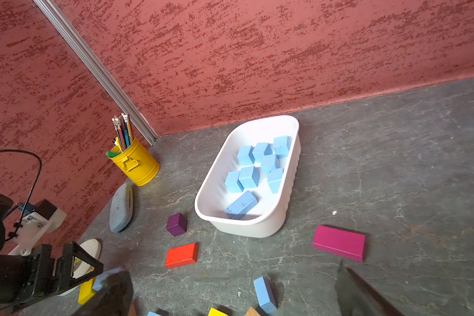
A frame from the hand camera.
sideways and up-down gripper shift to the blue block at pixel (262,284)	right by 39mm / down by 172mm
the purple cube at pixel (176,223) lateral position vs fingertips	left by 114mm
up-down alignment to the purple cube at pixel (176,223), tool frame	down by 212mm
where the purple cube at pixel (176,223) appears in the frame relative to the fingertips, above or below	above
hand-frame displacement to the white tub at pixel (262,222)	right by 43mm / down by 127mm / forward by 183mm
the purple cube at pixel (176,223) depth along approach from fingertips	276mm
